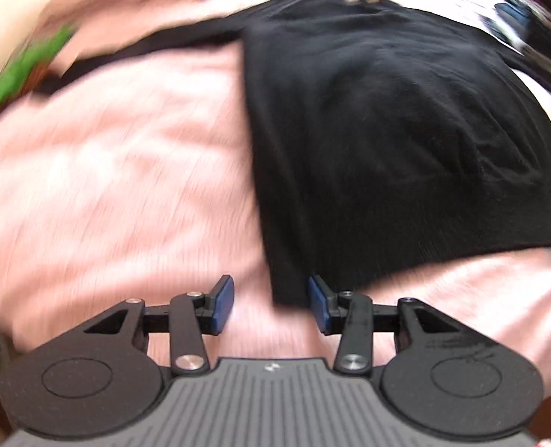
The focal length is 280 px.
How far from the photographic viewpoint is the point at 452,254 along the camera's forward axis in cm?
16.3

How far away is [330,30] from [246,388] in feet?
1.447

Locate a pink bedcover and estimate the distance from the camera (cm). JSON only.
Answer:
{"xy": [112, 172], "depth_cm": 20.7}

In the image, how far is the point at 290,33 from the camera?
0.329 metres

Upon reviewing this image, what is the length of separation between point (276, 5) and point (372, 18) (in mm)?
174

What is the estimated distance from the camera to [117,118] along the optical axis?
0.823 ft

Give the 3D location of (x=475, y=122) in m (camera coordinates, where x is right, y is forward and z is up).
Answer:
(0.206, 0.220, 0.101)

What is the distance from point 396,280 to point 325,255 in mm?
47

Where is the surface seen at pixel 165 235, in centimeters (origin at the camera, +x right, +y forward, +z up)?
(-7.2, 17.4, -0.8)

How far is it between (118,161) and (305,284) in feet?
0.613

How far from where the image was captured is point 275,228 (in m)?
0.177

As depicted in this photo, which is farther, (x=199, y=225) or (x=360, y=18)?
(x=360, y=18)

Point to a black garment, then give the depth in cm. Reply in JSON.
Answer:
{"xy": [385, 135], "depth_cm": 21.2}

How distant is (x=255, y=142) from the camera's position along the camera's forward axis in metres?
0.211

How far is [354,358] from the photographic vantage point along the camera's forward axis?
64 mm

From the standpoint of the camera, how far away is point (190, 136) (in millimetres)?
226

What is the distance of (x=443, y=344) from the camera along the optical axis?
63 mm

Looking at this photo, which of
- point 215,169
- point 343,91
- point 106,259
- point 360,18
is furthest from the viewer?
point 360,18

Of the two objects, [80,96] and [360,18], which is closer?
[80,96]
